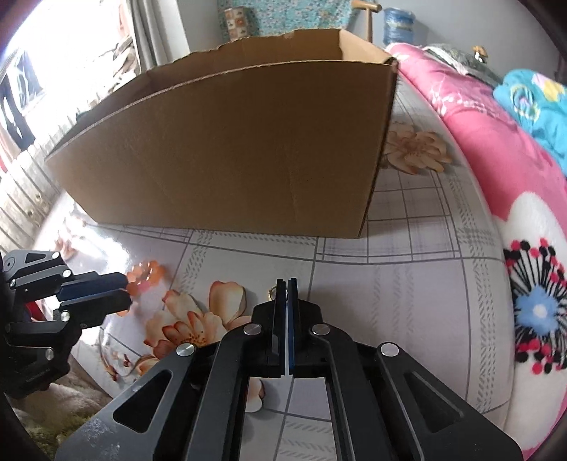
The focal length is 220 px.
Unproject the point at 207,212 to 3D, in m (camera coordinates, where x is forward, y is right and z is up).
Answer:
(0.139, -0.056, 0.014)

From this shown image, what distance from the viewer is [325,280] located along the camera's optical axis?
0.437ft

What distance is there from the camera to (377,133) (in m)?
0.074

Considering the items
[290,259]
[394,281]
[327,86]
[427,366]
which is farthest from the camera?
[290,259]

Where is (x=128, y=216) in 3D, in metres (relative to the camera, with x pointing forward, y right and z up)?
(0.165, -0.153, 0.016)

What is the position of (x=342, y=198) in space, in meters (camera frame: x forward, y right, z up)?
(0.111, 0.028, 0.018)

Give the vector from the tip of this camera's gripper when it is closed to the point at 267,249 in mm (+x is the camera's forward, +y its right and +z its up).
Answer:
(21, -17, 25)

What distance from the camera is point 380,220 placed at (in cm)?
14.6

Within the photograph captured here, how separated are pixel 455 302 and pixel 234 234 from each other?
0.517 feet

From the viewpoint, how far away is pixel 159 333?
0.402 feet

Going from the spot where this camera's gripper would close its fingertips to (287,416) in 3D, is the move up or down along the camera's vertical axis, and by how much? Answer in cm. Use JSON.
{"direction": "down", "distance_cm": 6.5}

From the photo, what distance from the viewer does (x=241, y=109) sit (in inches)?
2.83

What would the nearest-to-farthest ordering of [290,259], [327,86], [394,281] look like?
1. [327,86]
2. [394,281]
3. [290,259]

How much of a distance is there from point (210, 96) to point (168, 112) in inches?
0.90

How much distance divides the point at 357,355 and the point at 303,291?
0.070 m

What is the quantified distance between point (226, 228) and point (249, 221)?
2.4 centimetres

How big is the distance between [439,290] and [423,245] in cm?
3.3

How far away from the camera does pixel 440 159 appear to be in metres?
0.158

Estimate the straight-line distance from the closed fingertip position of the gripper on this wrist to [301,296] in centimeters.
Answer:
0.7

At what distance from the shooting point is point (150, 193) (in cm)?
12.7

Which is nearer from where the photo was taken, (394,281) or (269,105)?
(269,105)

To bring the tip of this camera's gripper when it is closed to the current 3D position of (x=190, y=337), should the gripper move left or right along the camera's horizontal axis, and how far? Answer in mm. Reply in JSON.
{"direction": "left", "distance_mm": 66}

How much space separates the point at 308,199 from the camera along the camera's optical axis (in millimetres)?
116

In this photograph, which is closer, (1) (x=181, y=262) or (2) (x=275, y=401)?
(2) (x=275, y=401)

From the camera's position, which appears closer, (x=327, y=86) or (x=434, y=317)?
(x=327, y=86)

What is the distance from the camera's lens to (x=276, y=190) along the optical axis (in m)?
0.112

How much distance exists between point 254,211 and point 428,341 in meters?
0.128
